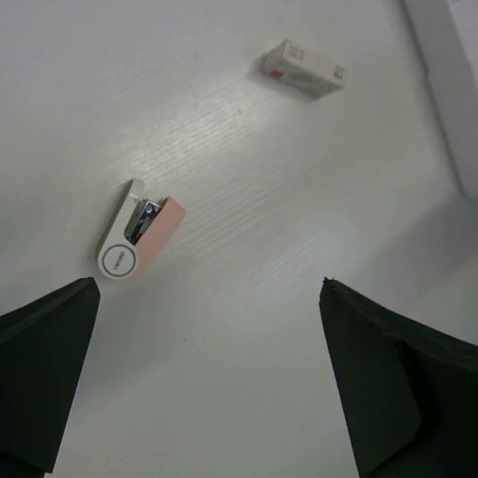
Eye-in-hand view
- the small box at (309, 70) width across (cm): 2.9
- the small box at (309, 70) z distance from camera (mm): 276
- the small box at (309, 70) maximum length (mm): 60
